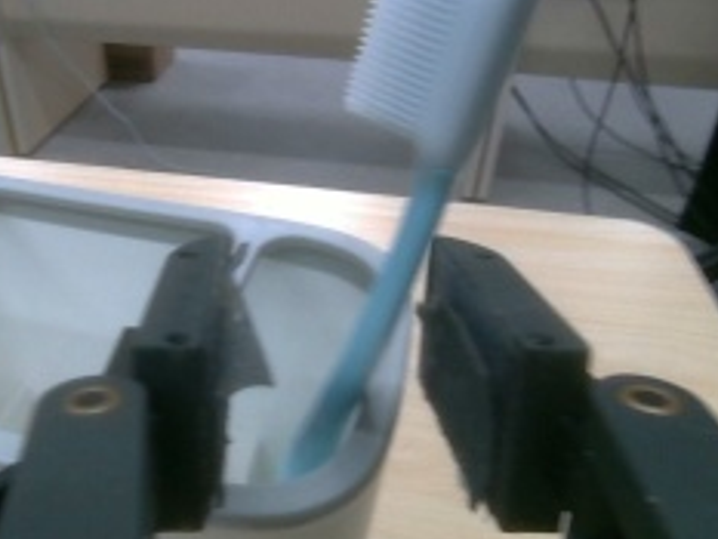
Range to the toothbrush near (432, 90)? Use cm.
9.8 centimetres
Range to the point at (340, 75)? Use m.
2.227 metres
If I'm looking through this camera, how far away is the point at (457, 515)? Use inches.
9.1 inches
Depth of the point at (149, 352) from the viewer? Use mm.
69 millimetres
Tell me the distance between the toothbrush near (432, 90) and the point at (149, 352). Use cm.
5.6 centimetres
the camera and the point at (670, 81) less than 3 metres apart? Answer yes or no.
yes
